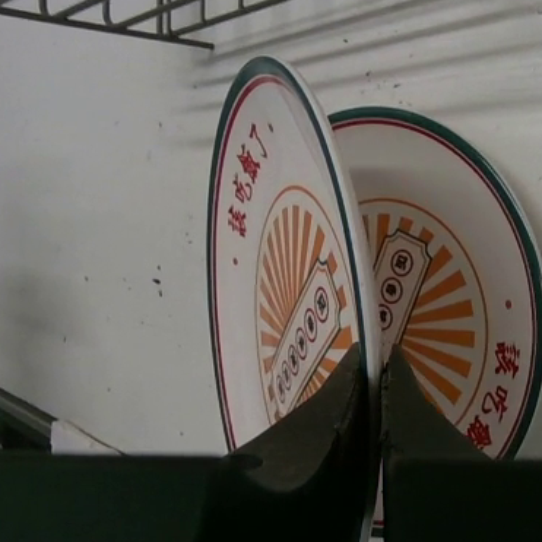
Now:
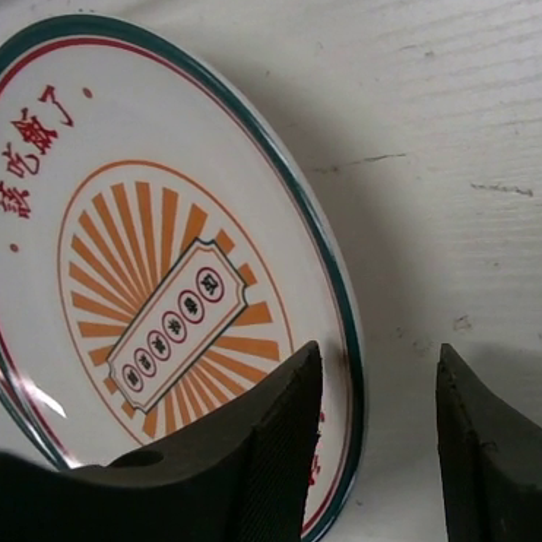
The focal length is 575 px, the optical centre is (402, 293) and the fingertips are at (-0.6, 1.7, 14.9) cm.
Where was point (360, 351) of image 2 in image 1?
[536, 406]
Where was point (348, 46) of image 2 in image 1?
out of view
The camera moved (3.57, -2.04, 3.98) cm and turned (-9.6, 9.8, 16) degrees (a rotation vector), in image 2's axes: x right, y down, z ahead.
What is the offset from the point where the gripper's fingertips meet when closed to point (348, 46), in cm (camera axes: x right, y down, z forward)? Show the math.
Same point in image 1: out of view, so can't triangulate
Depth by eye ≈ 15.1 cm
Right of the camera = (x − centre x) × depth / focal length = (348 − 402) × 15.1 / 575 = -1.4 cm
Down from the camera = (y − centre y) × depth / focal length = (46 − 293) × 15.1 / 575 = -6.5 cm
Offset = (right, down, depth) − fingertips = (-1.4, -6.5, 15.1) − (-0.6, 1.7, 14.9) = (-0.8, -8.2, 0.2) cm
Between the fingers? no
